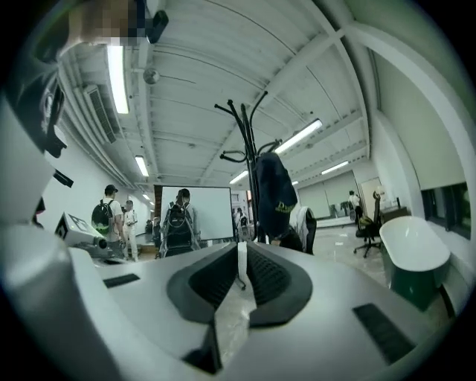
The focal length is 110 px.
### How broad is the cap at column 278, row 199? Use cm.
About 11.3 centimeters

### What is the depth value of the cap at column 278, row 199? Use cm.
About 34.2 centimeters

